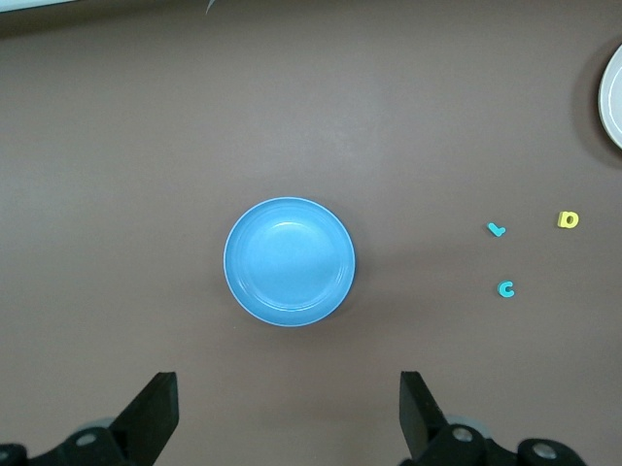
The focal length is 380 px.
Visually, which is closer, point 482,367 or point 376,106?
point 376,106

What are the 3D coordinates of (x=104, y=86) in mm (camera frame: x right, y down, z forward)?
(-320, -230, 570)

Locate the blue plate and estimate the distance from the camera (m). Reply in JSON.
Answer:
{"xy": [291, 261], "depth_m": 0.582}

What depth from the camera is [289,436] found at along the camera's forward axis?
62.0cm

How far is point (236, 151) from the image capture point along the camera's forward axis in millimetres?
573

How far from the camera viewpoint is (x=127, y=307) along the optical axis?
23.93 inches

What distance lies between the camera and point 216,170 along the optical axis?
0.58 metres

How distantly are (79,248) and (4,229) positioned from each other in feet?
0.41

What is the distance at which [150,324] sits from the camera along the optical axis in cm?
60.9

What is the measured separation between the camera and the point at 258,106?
0.56 m

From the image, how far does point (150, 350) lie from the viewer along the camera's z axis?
614 millimetres

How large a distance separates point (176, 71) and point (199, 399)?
0.52 meters

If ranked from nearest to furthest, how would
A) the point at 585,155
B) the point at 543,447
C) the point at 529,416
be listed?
1. the point at 543,447
2. the point at 585,155
3. the point at 529,416

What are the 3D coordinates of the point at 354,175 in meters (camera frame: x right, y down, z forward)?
(0.061, -0.094, 0.569)

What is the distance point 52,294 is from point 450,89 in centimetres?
70.3

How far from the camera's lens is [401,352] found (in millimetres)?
596

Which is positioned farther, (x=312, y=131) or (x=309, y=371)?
(x=309, y=371)

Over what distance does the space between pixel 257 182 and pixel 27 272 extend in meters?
0.41
